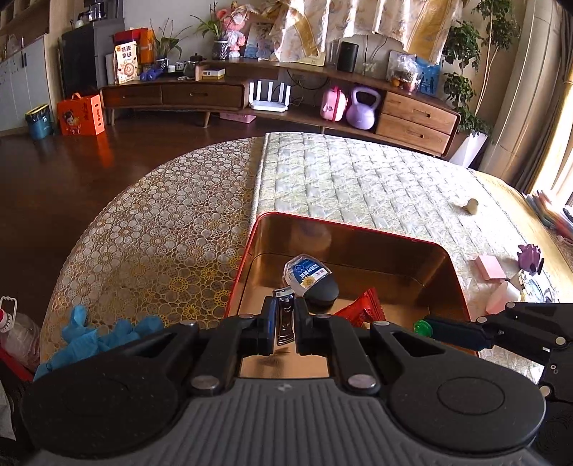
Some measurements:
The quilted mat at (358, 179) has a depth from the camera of 42 centimetres.
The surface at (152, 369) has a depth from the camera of 6 centimetres.
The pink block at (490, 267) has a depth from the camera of 29 centimetres.
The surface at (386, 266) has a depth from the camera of 26 centimetres.
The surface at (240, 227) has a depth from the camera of 31 centimetres.
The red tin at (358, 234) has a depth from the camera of 23 centimetres.
